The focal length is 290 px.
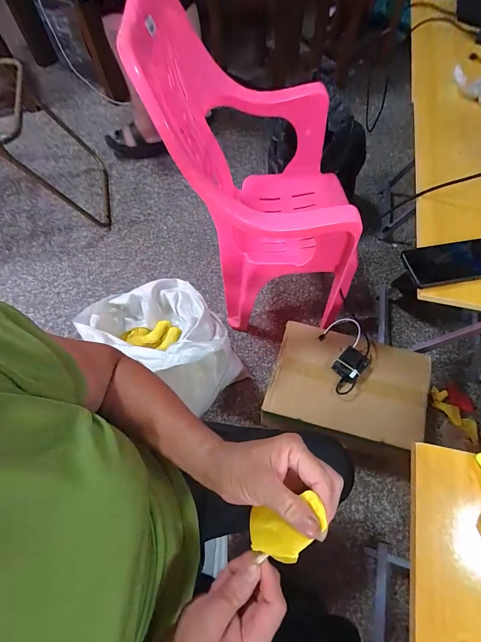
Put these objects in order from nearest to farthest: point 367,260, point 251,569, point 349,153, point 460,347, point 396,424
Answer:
1. point 251,569
2. point 396,424
3. point 460,347
4. point 349,153
5. point 367,260

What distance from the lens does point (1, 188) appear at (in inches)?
58.59

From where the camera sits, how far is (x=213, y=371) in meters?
0.736

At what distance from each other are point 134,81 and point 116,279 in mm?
765

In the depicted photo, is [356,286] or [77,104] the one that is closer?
[356,286]

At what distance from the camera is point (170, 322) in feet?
2.584

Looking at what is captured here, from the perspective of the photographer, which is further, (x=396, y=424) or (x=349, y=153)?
(x=349, y=153)

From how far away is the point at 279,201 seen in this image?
98.5cm

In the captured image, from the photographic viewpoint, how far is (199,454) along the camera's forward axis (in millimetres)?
252

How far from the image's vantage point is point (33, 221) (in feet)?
4.553

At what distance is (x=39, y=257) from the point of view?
4.171ft

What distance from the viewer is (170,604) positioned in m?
0.261

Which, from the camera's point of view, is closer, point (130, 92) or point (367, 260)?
point (367, 260)

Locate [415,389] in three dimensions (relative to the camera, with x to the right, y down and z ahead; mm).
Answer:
(454, 181, 674)

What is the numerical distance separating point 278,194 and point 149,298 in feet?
1.736

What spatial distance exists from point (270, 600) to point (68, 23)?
7.743 ft

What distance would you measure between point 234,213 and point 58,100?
6.362 feet

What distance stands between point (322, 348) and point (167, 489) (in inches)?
22.12

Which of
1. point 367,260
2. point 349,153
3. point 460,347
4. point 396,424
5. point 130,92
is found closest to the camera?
point 396,424

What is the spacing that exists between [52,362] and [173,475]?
0.200 meters

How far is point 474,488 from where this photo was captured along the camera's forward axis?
12.43 inches

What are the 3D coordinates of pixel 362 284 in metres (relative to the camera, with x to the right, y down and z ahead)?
(0.504, -0.130, 1.152)

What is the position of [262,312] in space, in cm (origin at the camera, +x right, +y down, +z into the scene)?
(9.2, -1.3, 107.4)
